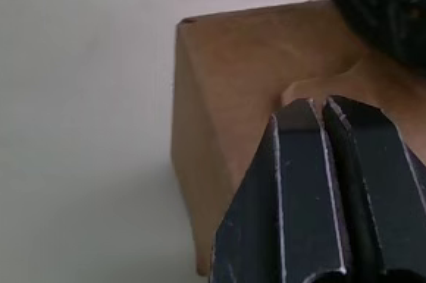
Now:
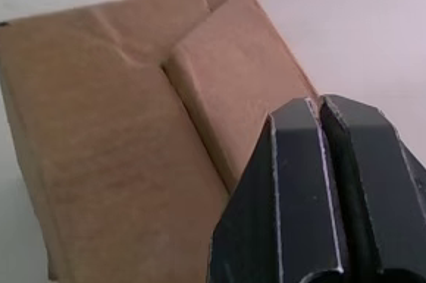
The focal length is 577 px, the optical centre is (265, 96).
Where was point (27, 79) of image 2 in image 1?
[219, 75]
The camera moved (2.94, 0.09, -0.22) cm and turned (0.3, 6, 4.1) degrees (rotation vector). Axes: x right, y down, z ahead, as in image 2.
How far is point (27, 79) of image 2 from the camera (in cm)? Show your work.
In image 1: (219, 75)
Lens distortion: small
With the camera's turn undone = (219, 75) rotated by (-0.3, -6, -4.1) degrees = (156, 83)
Disparity in x = 156 - 27 = 129 px
Pixels from centre = 156 - 265 = -109 px
Depth = (focal length · move right - pixels from centre · move ahead) / disparity = (577 · 2.94 - (-109) · (-0.22)) / 129 = (1696.38 - 23.98) / 129 = 1672.4 / 129 = 13.0 cm
